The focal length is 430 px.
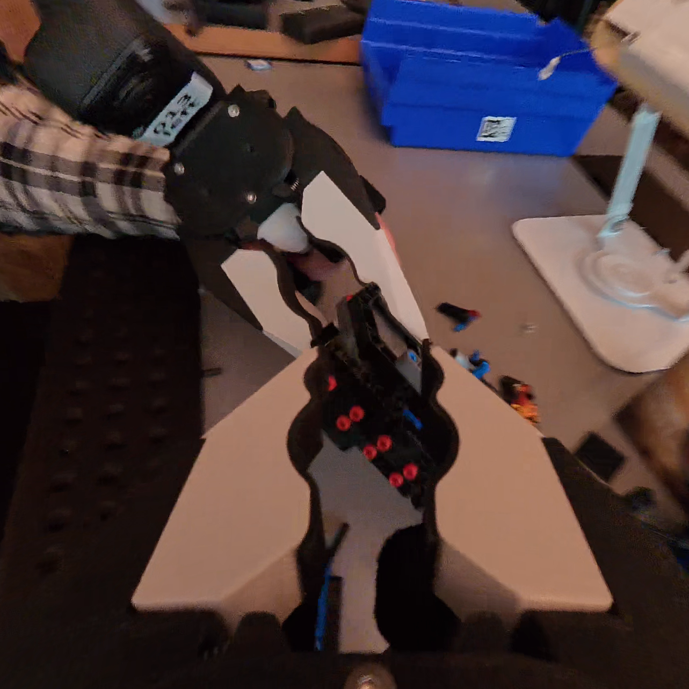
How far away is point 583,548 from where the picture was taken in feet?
0.210

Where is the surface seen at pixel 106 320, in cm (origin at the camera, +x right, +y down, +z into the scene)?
(-16.9, -1.3, 32.9)

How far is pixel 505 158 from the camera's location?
23.53 inches

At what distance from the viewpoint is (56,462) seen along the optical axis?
256mm

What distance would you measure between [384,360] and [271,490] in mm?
109

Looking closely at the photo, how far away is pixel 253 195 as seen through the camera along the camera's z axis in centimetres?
23.0

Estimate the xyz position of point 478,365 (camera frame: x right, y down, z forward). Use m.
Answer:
(0.111, 0.020, 0.346)

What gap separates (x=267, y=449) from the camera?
8.9 centimetres

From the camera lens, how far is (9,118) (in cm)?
35.2

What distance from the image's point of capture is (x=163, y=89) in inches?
7.45

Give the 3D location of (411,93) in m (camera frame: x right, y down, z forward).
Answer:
(0.082, -0.286, 0.534)

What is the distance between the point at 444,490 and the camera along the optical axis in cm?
7.7

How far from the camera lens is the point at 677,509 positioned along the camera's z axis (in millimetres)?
281

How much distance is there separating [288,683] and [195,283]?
1.179 ft
